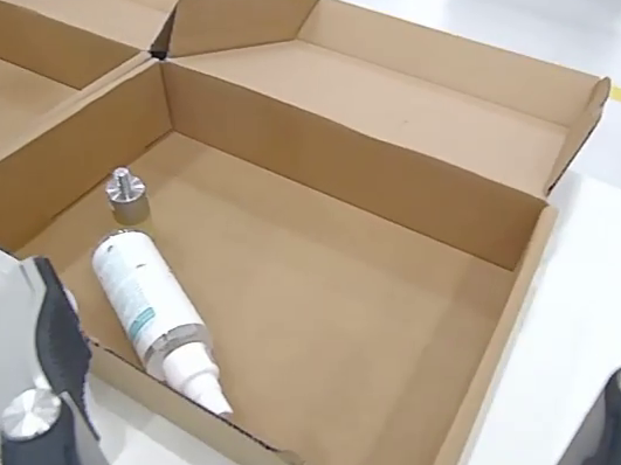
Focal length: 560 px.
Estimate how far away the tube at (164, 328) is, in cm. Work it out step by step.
Physical size ≈ 3.9 cm
Edges: (132, 347), (195, 312)
Size in the image = √((195 - 132)² + (347 - 312)²) = 72 px
Depth = focal length × physical size / size in the image = 560 × 3.9 / 72 = 30.3 cm
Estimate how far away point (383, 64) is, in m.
0.584
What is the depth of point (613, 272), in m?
0.407
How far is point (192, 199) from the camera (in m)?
0.429
